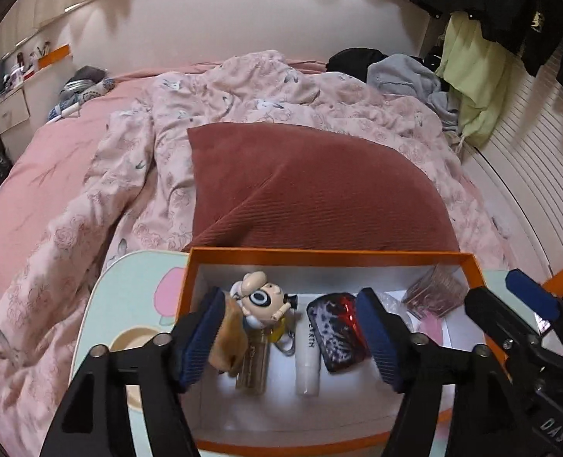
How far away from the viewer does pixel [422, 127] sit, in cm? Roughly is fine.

about 67 centimeters

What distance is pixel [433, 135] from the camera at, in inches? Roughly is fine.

about 26 inches

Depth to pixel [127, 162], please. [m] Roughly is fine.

about 0.37 meters

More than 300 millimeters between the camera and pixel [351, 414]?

no

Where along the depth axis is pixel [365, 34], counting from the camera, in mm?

about 783 millimeters

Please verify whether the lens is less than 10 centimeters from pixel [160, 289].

no

